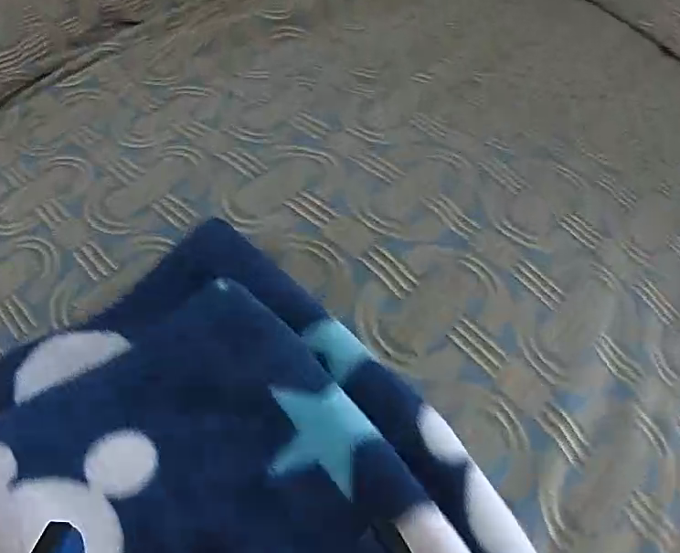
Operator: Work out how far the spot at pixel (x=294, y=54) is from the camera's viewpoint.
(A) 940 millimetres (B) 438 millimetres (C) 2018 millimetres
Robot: (B)
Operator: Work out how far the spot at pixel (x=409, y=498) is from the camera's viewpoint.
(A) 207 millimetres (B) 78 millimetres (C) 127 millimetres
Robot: (A)
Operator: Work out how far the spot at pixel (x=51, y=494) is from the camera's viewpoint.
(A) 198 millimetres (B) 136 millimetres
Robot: (A)
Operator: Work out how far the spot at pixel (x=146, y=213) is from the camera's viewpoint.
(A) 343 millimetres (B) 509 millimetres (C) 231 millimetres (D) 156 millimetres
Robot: (A)
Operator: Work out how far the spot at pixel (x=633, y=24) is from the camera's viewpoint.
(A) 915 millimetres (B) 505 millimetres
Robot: (B)
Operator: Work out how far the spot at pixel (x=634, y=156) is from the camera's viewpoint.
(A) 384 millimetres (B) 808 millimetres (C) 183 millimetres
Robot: (A)
